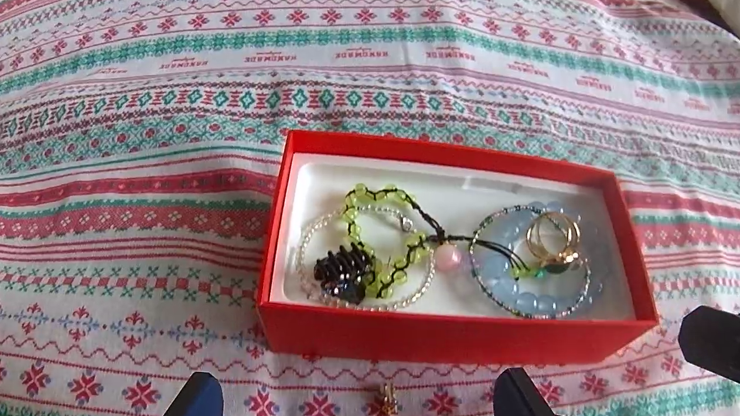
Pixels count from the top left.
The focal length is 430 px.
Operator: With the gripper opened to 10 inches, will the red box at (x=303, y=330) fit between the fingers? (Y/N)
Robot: Y
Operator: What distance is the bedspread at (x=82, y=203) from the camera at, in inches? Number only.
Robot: 8.8
